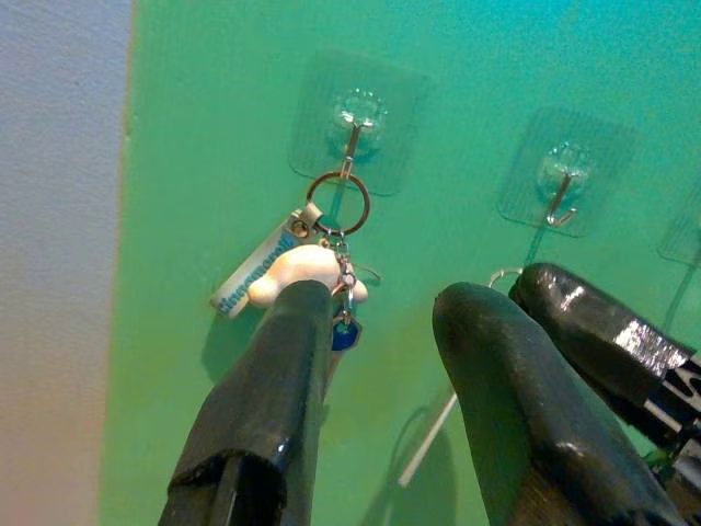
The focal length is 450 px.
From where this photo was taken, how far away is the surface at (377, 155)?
18.5 cm
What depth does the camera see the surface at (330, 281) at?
18.4 cm
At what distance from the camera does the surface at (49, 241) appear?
19.8 cm
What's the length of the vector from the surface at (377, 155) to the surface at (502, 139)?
5.3 cm
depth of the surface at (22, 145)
18.1 cm
